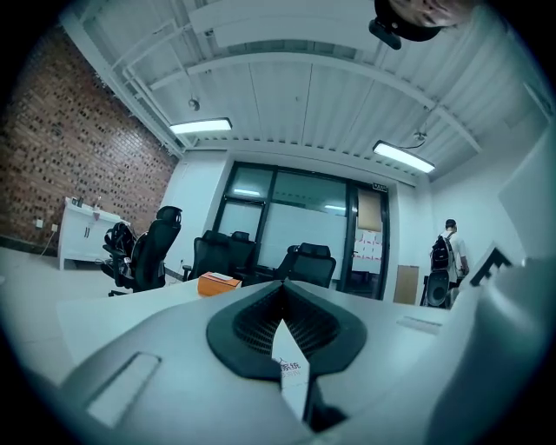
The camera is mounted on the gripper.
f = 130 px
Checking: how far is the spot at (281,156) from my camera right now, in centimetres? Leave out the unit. 231.2
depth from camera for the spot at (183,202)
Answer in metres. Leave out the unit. 2.169
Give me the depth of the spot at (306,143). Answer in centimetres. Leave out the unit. 217.5
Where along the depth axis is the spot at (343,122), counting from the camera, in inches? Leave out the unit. 61.8
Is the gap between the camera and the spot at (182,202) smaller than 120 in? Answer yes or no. Yes.
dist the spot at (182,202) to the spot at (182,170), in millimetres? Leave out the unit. 783
